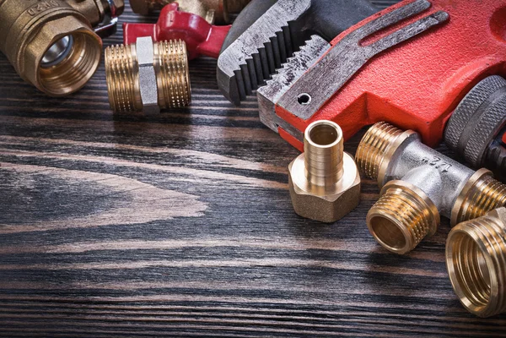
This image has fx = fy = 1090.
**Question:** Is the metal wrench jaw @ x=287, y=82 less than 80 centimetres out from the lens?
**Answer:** yes

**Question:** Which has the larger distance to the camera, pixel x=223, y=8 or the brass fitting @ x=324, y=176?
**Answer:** pixel x=223, y=8

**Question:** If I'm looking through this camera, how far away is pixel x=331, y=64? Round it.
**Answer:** ~40 centimetres

